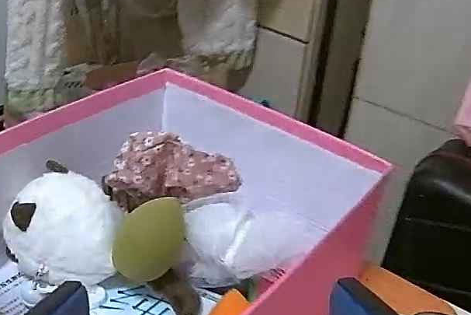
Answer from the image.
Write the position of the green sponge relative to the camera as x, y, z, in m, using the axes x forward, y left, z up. (0.344, 0.034, -0.045)
